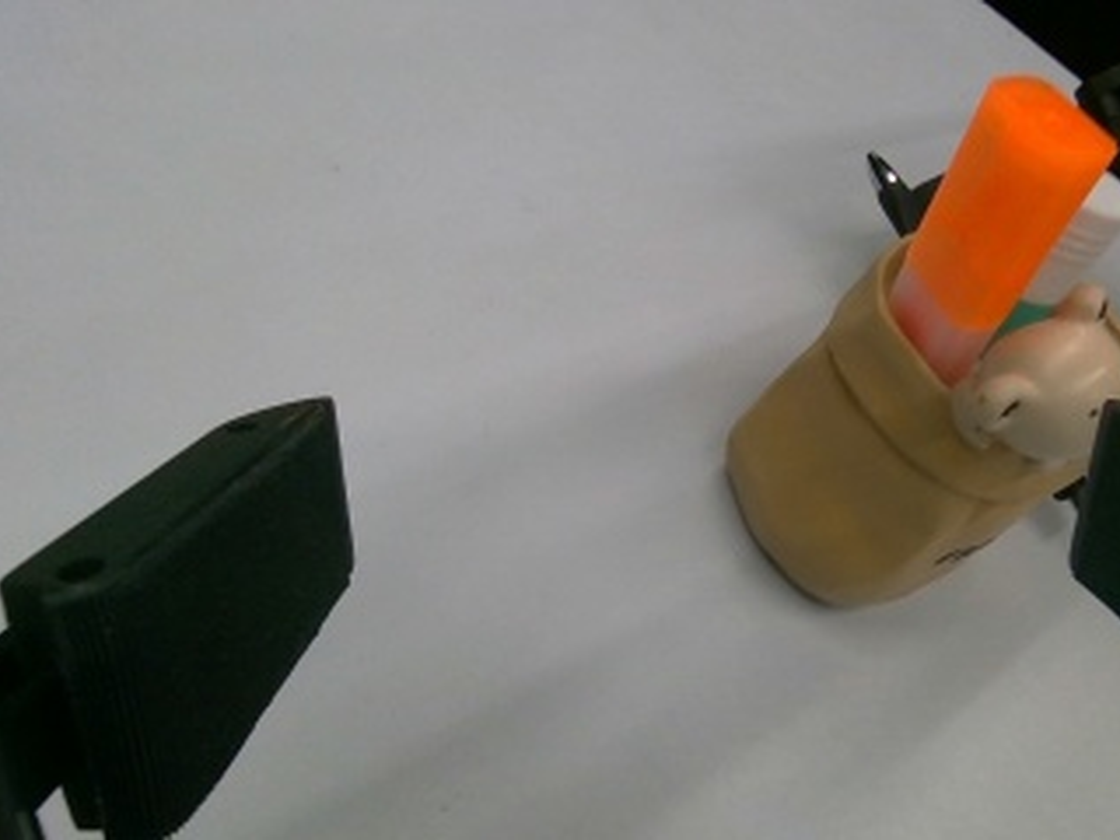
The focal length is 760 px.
At full length, the orange highlighter measures close to 2 inches.
In the real scene, the pen holder at (876, 498) and the orange highlighter at (1034, 152) are separated by 3 inches, point to point.
